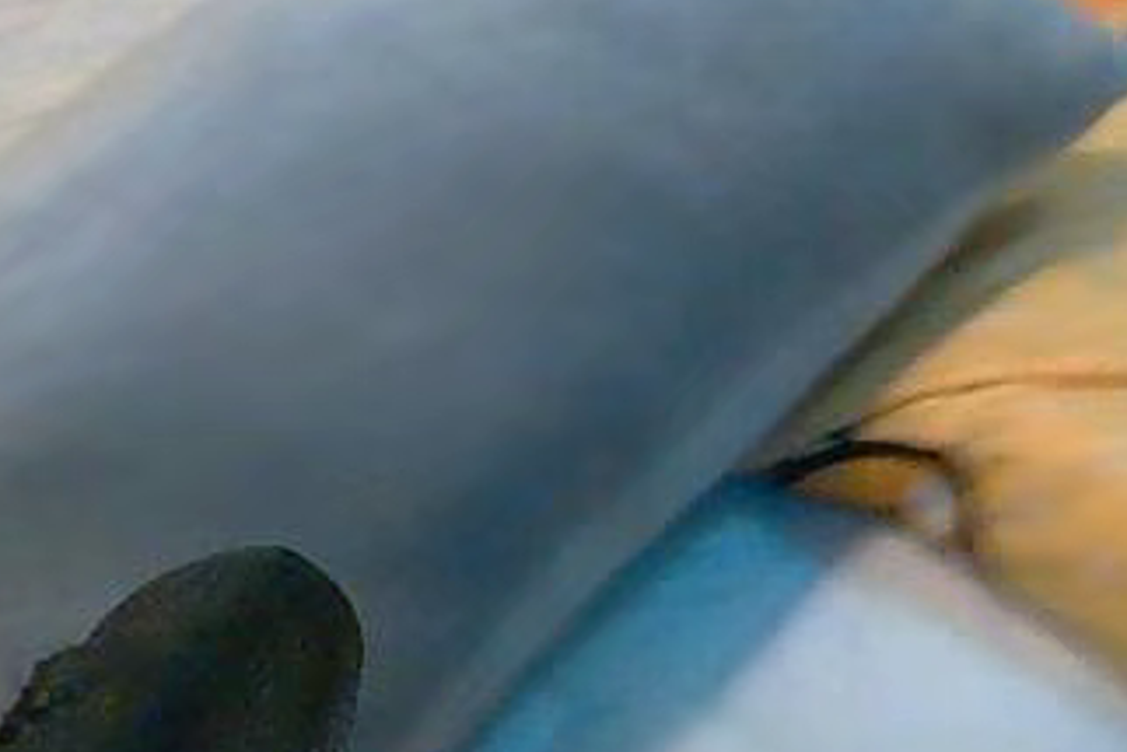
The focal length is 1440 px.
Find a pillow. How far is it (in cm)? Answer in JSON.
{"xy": [421, 271], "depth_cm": 31.7}
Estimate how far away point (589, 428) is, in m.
0.337
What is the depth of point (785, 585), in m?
0.414
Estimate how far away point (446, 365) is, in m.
0.315
